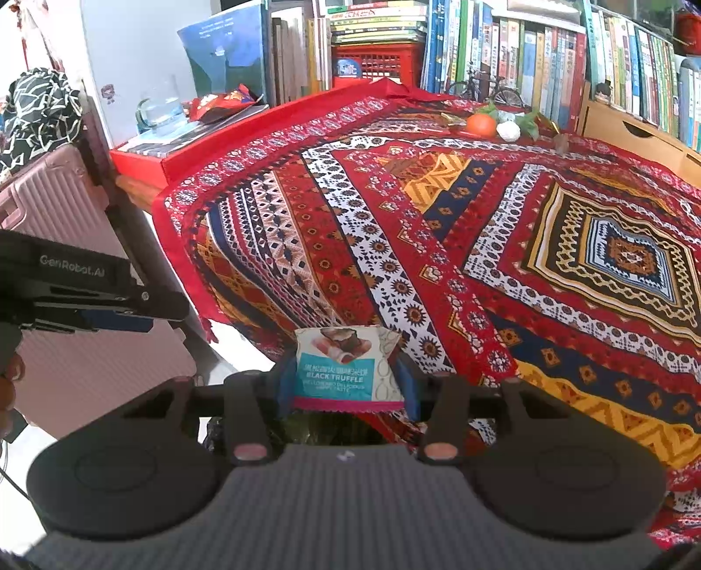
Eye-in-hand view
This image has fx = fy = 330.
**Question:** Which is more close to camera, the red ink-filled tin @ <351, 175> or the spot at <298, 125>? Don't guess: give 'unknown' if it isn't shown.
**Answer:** unknown

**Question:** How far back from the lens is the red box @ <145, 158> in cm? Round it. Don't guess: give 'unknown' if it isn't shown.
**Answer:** 39

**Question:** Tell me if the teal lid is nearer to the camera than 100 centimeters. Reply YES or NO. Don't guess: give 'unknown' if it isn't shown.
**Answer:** unknown

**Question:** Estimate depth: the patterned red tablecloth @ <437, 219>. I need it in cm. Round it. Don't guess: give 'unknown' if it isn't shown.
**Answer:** 29

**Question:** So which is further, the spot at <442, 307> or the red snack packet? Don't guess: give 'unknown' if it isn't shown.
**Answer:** red snack packet

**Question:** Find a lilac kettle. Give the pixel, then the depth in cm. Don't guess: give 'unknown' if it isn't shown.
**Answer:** unknown

